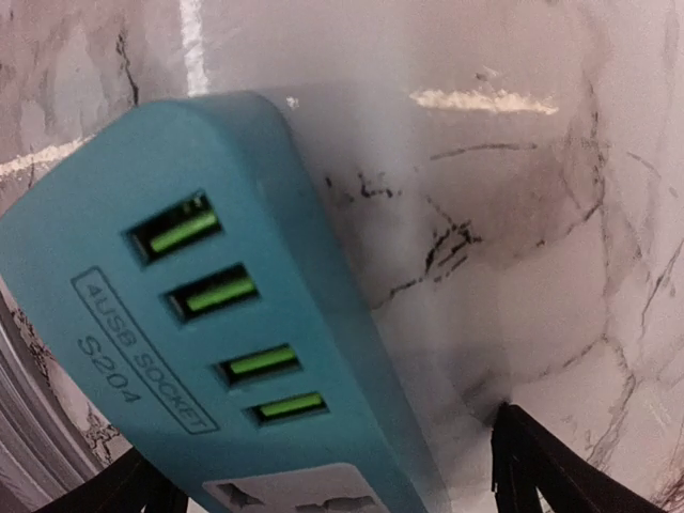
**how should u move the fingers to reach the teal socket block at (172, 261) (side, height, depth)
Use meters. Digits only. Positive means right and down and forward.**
(-0.021, -0.068, -0.024)

